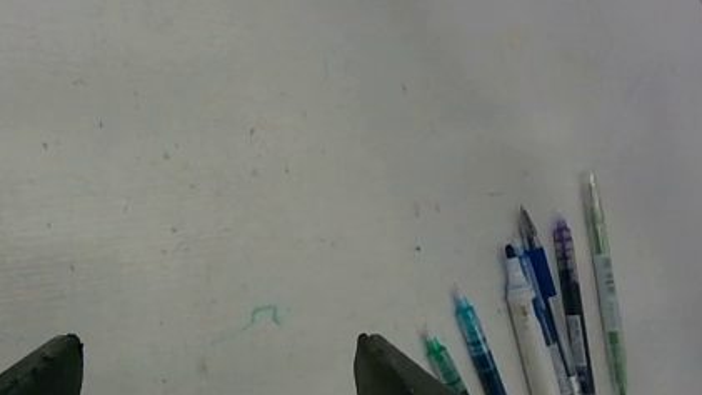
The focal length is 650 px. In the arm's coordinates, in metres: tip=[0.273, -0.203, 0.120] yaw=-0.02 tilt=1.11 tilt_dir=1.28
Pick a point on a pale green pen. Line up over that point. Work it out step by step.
Pale green pen: pixel (596, 219)
Where the gripper would land: (96, 359)
Offset right in the image ≈ 0.311 m
Offset up in the image ≈ 0.091 m
Image right, in the arm's axes = (cos(yaw), sin(yaw)) = (cos(-0.02), sin(-0.02)) = (1.000, -0.020)
Image up, in the arm's axes = (-sin(yaw), cos(yaw)) = (0.020, 1.000)
Move = offset right × image right + offset up × image up = 0.311 × (1.000, -0.020) + 0.091 × (0.020, 1.000) = (0.313, 0.085) m
Goal = tip + move = (0.273, -0.203) + (0.313, 0.085) = (0.586, -0.118) m
Distance to move = √(0.313² + 0.085²) = 0.324 m
Lined up already (within 0.02 m)? 0.324 ≥ 0.02, so no
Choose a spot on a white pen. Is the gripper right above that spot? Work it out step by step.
White pen: pixel (537, 362)
Where the gripper would land: (96, 359)
Offset right in the image ≈ 0.239 m
Offset up in the image ≈ 0.002 m
Image right, in the arm's axes = (cos(yaw), sin(yaw)) = (cos(-0.02), sin(-0.02)) = (1.000, -0.020)
Image up, in the arm's axes = (-sin(yaw), cos(yaw)) = (0.020, 1.000)
Move = offset right × image right + offset up × image up = 0.239 × (1.000, -0.020) + 0.002 × (0.020, 1.000) = (0.239, -0.003) m
Goal = tip + move = (0.273, -0.203) + (0.239, -0.003) = (0.512, -0.206) m
Distance to move = √(0.239² + (-0.003)²) = 0.239 m
Lined up (within 0.02 m)? 0.239 ≥ 0.02, so no
